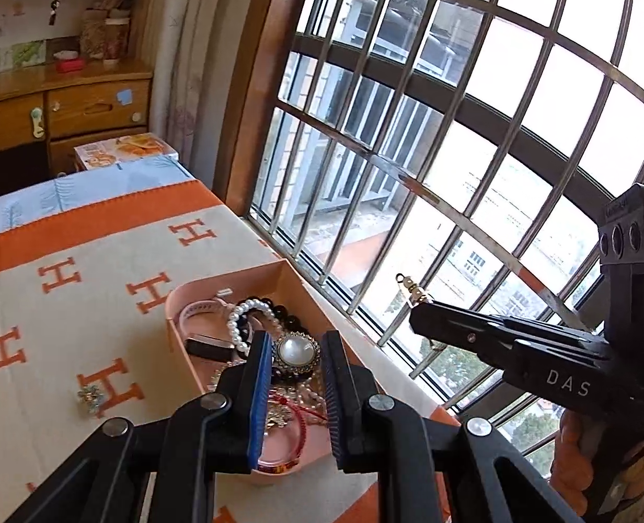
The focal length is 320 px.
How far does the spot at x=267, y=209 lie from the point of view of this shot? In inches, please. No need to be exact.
roughly 41in

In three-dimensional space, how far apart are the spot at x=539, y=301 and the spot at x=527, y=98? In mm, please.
roughly 355mm

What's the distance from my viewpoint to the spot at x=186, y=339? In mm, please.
roughly 243mm

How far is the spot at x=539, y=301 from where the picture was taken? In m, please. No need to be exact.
roughly 0.49m

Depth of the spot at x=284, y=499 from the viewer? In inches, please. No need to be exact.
roughly 8in

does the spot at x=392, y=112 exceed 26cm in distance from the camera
yep

